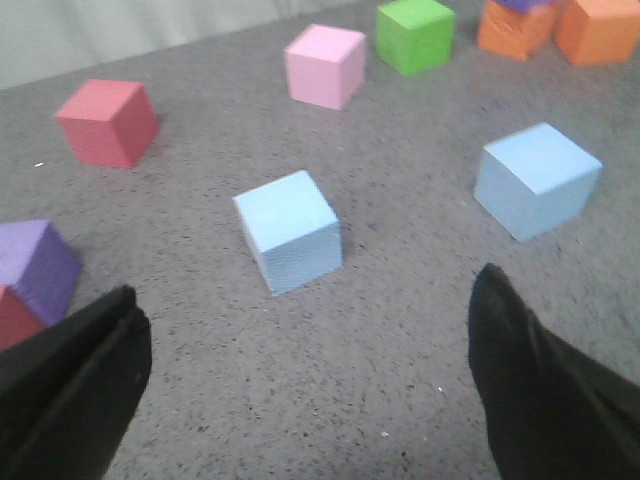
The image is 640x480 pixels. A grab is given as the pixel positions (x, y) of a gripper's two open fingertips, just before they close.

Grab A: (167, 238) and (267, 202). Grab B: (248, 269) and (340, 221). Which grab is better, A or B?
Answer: B

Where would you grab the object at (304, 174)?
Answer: [[240, 255], [338, 215]]

